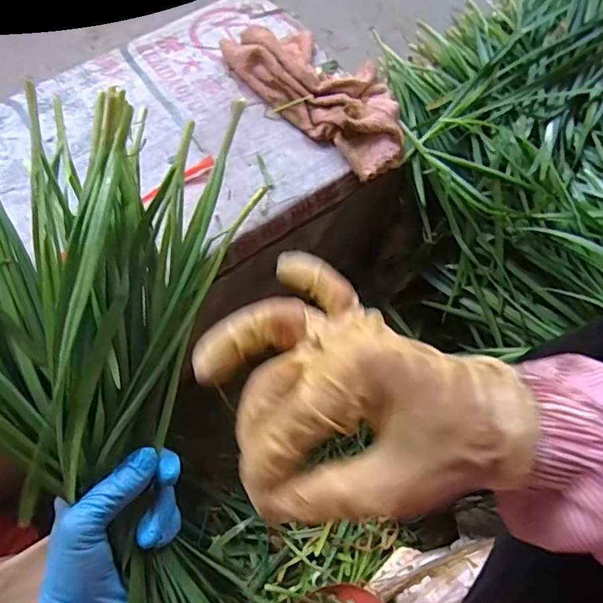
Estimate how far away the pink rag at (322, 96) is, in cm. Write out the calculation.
Opposite edges: (243, 30), (403, 155)
Real size ≈ 23.7 cm
Size in the image = sqrt((403 - 243)^2 + (155 - 30)^2) = 203 px
Focal length ≈ 500 px
Depth = focal length * real size / size in the image = 500 * 23.7 / 203 = 58.4 cm
